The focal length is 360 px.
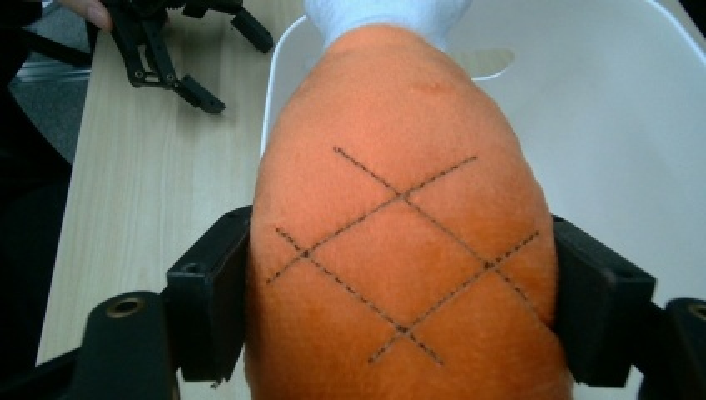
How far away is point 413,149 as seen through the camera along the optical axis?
0.225ft

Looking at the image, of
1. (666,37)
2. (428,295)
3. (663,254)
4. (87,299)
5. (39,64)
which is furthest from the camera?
(39,64)

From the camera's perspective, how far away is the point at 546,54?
0.215m

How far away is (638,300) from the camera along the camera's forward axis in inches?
2.52

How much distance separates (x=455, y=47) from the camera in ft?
0.691

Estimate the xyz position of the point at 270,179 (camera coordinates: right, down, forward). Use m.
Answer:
(-0.017, -0.004, 0.075)

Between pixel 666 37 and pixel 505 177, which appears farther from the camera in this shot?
pixel 666 37

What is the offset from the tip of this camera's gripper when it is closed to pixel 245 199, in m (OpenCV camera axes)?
(-0.097, -0.007, 0.186)

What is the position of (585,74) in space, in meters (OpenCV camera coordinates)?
(0.137, -0.074, 0.211)

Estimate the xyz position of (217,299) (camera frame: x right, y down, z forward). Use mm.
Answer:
(-25, 19, 67)

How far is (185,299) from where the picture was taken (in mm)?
65

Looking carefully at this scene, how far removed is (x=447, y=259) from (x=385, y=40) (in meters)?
0.052

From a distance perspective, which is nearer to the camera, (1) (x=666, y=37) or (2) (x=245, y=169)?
(1) (x=666, y=37)

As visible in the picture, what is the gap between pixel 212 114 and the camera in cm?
33.0

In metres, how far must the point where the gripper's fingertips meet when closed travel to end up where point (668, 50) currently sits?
0.165

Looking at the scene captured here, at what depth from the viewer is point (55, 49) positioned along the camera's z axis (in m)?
1.079

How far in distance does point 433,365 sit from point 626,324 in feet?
0.119

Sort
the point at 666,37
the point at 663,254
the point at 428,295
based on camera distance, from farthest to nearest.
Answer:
the point at 663,254 > the point at 666,37 > the point at 428,295

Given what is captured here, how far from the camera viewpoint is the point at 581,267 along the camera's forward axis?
2.78 inches

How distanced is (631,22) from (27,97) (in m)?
1.489

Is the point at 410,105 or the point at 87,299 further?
the point at 87,299

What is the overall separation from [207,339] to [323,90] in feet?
0.179

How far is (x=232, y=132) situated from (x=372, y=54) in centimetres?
26.9

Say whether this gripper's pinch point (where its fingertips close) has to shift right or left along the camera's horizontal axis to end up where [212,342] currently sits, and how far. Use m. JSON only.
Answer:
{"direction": "left", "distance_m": 0.035}

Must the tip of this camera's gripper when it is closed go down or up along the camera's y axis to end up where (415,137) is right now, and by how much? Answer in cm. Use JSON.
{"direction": "up", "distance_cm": 1.8}

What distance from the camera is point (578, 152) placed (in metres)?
0.236

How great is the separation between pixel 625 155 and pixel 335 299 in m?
0.212
